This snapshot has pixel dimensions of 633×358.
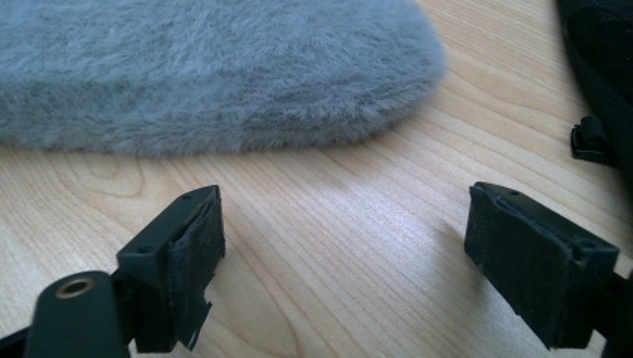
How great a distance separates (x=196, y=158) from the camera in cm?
12.1

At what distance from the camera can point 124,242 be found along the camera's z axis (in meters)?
0.105

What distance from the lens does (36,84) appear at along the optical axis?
0.102m

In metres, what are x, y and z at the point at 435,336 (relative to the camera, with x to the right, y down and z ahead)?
(0.034, 0.044, 0.091)

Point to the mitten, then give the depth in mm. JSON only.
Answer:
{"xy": [208, 67], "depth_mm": 103}

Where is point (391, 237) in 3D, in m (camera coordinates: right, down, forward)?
(0.025, 0.019, 0.105)

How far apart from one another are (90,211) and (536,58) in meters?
0.191

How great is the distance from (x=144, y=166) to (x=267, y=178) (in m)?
0.047

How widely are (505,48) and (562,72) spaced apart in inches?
1.00

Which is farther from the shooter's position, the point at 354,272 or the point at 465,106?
the point at 465,106

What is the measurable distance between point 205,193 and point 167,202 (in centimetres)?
3.8

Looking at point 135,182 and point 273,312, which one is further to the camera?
point 135,182

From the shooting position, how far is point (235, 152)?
0.122m

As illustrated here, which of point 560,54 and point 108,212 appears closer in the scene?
point 108,212

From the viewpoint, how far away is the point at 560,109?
130 millimetres

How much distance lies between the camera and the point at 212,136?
114 millimetres

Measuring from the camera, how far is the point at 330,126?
112mm

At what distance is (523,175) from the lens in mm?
115
